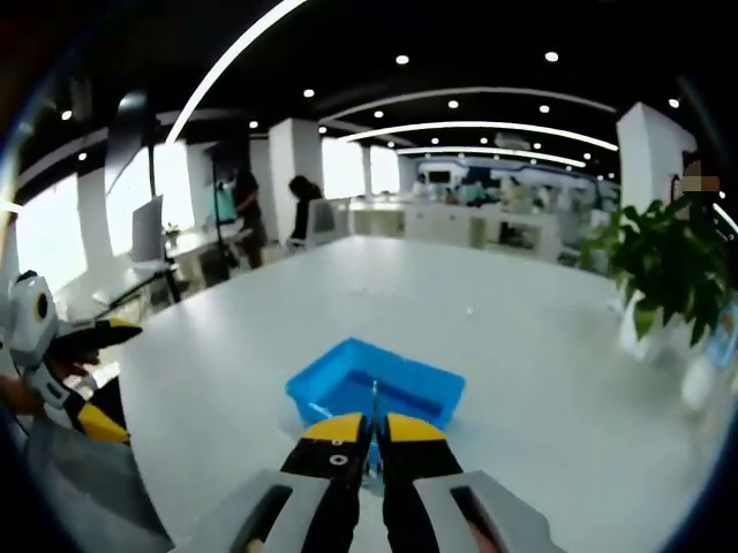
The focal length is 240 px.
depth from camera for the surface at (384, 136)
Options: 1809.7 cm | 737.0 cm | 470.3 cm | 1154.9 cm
470.3 cm
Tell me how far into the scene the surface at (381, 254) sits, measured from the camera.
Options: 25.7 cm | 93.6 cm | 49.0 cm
93.6 cm
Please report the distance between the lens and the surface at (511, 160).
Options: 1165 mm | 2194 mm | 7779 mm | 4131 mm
4131 mm
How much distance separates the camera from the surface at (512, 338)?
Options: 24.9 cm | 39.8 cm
39.8 cm
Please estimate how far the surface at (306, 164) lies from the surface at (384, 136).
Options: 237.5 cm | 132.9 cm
237.5 cm
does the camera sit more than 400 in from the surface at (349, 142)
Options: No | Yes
No
